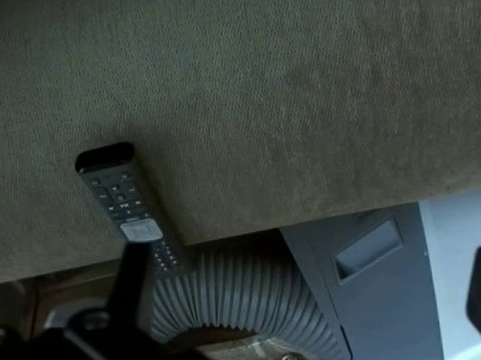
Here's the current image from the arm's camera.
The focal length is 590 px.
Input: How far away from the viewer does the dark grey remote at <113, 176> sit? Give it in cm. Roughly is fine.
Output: 49
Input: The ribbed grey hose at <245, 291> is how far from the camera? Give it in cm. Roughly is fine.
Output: 83
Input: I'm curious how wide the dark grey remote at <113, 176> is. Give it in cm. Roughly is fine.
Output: 4
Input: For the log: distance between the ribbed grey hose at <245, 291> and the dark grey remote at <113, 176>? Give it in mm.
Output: 392
